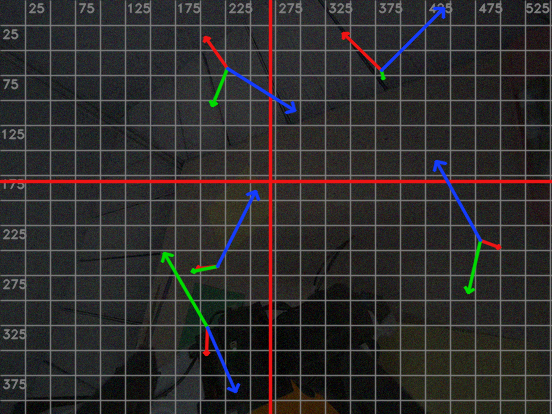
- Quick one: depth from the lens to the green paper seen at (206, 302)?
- 0.584 metres
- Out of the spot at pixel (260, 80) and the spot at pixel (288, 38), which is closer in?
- The spot at pixel (288, 38)
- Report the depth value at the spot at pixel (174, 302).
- 0.649 metres
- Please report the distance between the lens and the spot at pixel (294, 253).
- 0.506 metres
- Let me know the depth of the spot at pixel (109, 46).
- 0.520 metres
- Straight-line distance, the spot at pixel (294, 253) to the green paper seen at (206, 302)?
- 0.273 metres
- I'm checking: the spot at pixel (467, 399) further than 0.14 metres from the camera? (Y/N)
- Y
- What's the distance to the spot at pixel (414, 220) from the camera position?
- 0.415 metres
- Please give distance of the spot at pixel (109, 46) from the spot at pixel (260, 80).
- 0.360 metres
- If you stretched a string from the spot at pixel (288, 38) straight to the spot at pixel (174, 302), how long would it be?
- 0.683 metres
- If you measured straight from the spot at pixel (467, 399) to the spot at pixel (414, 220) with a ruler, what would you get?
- 0.231 metres
